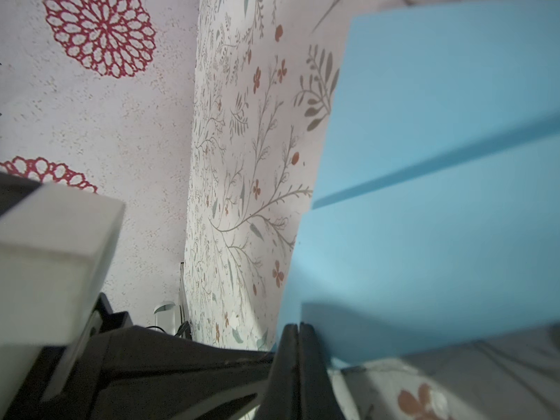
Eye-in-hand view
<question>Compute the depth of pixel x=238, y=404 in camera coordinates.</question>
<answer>That's 4.9 inches.</answer>
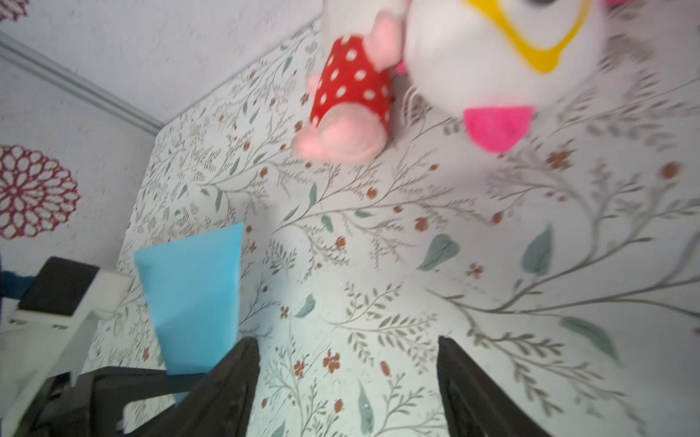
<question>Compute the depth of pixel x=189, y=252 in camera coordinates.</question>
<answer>That's 8.1 inches.</answer>
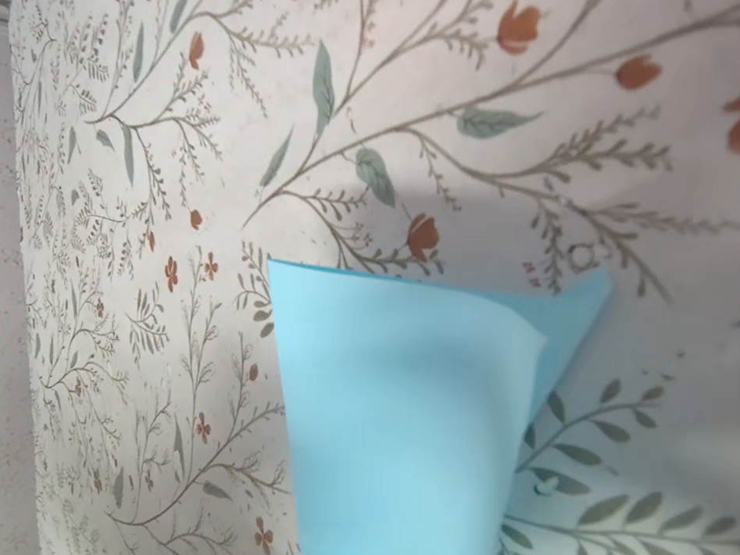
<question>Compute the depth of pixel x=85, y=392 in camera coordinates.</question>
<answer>That's 15.7 inches.</answer>
